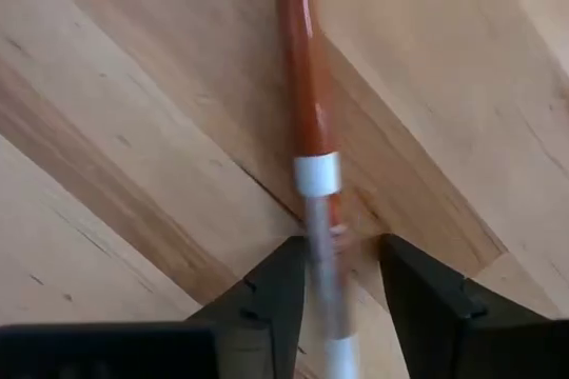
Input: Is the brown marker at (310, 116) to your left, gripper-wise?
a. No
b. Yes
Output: b.
